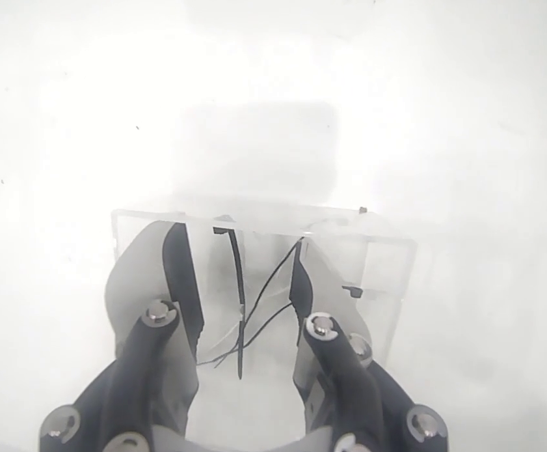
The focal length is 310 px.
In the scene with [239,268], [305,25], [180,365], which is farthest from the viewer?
[239,268]

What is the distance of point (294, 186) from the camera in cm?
13.0

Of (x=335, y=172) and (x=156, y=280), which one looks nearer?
(x=156, y=280)

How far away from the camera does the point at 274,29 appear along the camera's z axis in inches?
4.73

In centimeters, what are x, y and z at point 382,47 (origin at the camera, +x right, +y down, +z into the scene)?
(3.9, -6.4, 11.8)

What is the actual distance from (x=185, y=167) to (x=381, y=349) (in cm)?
12.0

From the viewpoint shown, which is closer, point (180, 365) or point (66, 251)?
point (180, 365)

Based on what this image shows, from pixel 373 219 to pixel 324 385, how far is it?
74 mm

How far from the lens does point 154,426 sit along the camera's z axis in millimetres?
59

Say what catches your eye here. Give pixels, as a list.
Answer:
- clear tray (388, 275)

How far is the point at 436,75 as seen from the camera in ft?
0.389

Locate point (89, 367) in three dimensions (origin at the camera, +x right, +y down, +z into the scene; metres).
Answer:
(-0.105, 0.080, 0.160)

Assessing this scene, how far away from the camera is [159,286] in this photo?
0.280 ft

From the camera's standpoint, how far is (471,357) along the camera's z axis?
0.138 metres

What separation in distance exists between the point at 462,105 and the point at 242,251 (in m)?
0.100

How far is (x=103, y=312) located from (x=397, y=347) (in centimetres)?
14.6

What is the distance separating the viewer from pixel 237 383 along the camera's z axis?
152mm

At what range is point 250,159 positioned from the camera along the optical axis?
130mm
